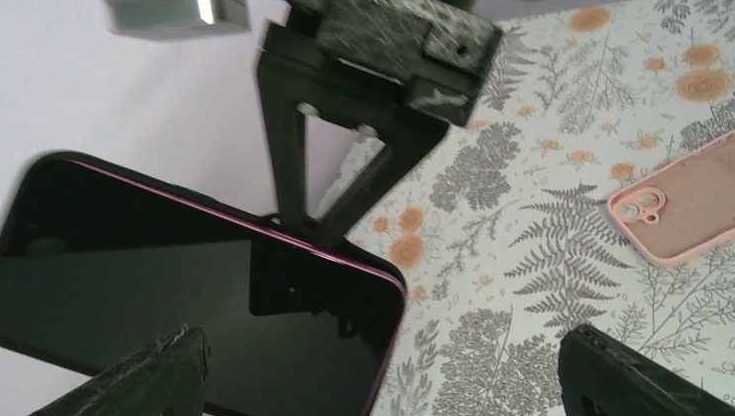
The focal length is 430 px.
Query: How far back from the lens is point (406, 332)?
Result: 409 mm
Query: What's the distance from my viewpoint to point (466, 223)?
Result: 442 mm
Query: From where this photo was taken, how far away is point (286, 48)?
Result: 133 mm
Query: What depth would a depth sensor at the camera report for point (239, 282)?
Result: 164 mm
